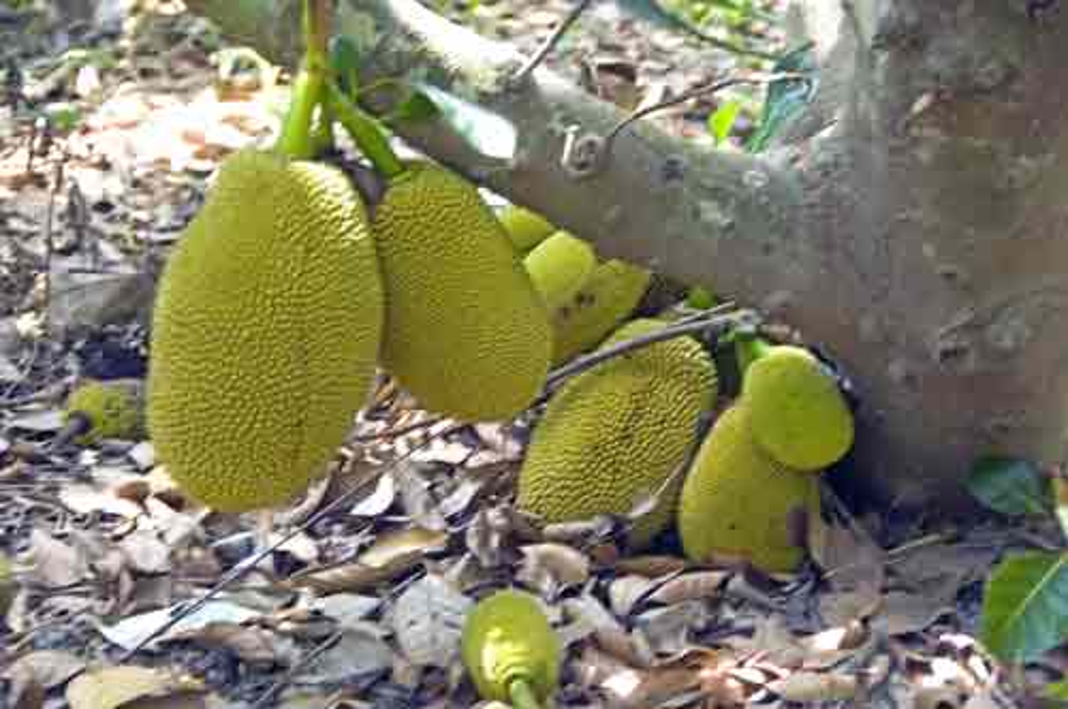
Input: What's your best estimate of how long the thin twig seen at (601, 146) is? Measure in m.
Output: 0.28 m
Input: Teleop here, how wide is the jackfruit seen at (263, 334) so I can set the jaws? Measure in m.
Output: 0.22 m
Input: Measure longest side of the green unripe fruit seen at (458, 300). Measure in m.
Output: 0.28 m
Input: ok so the jackfruit seen at (263, 334) or the jackfruit stem seen at (364, 133), which is the big one
Output: The jackfruit
Input: What's the camera depth reading for the green leaf seen at (784, 95)? Measure in m.
Output: 2.85 m
Input: Please, the length of the green leaf seen at (784, 95)? Measure in m.
Output: 0.14 m
Input: What width must the gripper clear to close on the jackfruit stem seen at (364, 133)? Measure in m.
Output: 0.03 m
